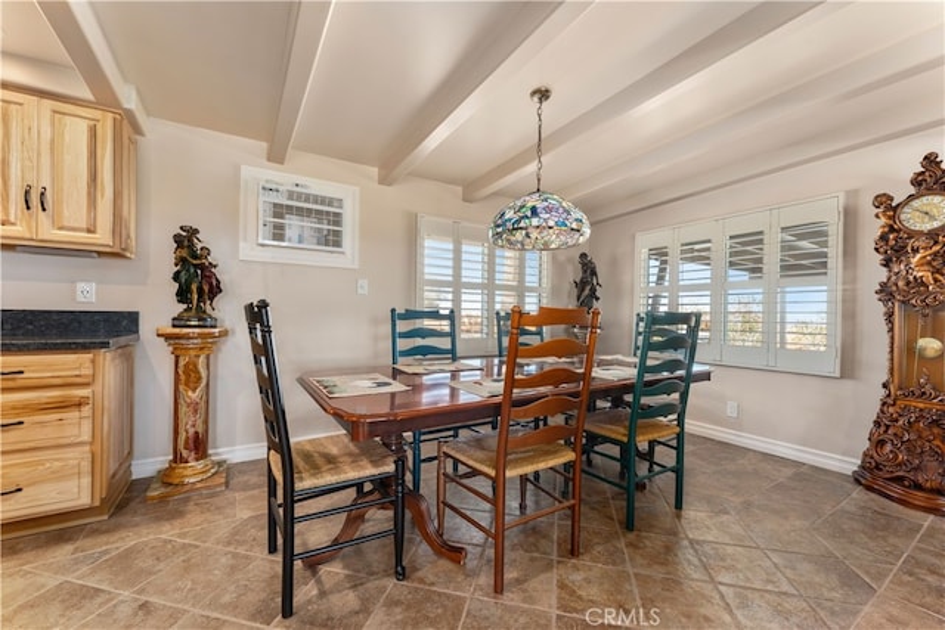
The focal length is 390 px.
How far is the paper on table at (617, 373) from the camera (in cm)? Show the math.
Endpoints: (592, 373), (636, 373)
True size ≈ 25.9 cm
Size in pixels = 636 - 592 = 44 px
Distance from the camera = focal length * true size / size in pixels = 390 * 25.9 / 44 = 229.6 cm
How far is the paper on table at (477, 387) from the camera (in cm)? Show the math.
Endpoints: (450, 385), (504, 385)
True size ≈ 24.1 cm
Size in pixels = 504 - 450 = 54 px
Distance from the camera = focal length * true size / size in pixels = 390 * 24.1 / 54 = 174.1 cm
